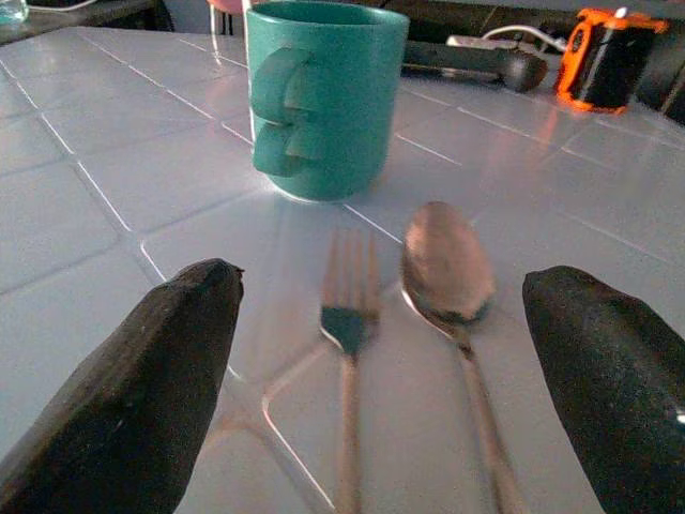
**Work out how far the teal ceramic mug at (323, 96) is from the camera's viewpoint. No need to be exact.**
198 mm

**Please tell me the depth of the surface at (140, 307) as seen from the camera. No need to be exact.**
72 mm

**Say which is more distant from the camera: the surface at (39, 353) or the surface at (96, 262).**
the surface at (96, 262)

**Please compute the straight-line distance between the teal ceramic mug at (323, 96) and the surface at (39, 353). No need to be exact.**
151 mm

